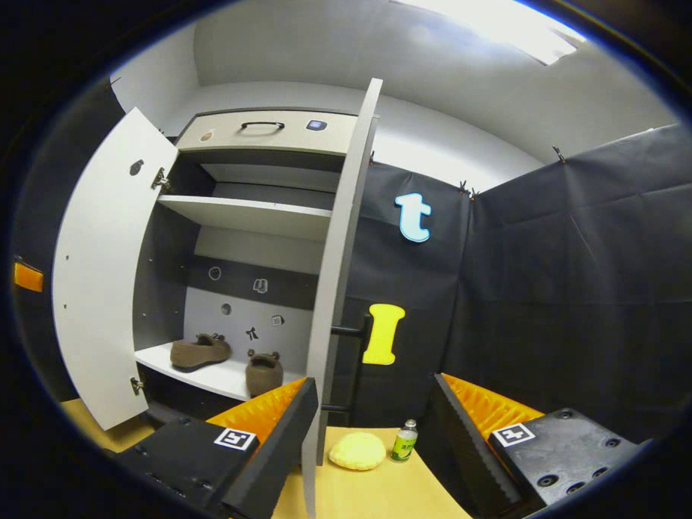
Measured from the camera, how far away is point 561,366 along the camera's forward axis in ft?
1.426

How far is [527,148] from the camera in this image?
1.737 meters

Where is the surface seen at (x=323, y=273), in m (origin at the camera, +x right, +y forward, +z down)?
(-0.018, 0.193, 0.012)

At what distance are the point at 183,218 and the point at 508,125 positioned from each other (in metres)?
2.584

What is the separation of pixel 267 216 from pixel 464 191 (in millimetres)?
1054

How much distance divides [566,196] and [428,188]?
0.714 metres

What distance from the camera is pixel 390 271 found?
1058mm

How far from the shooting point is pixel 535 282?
0.656 m

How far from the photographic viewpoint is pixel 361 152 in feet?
0.716

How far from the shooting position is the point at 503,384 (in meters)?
0.621

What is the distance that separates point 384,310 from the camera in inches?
40.85

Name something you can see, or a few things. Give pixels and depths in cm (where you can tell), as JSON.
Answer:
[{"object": "small green bottle", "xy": [404, 441], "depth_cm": 53.7}, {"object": "shoes", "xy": [199, 352], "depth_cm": 47.7}, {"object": "wooden floor", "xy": [370, 498]}]

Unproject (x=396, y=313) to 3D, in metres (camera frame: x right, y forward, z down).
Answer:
(0.226, 1.038, 0.273)

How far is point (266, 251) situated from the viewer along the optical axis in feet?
2.384

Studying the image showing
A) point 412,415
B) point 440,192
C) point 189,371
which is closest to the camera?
point 189,371

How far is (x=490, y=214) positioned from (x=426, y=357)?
83.6 cm

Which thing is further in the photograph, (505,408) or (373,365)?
(373,365)

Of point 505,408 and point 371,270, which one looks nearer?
point 505,408
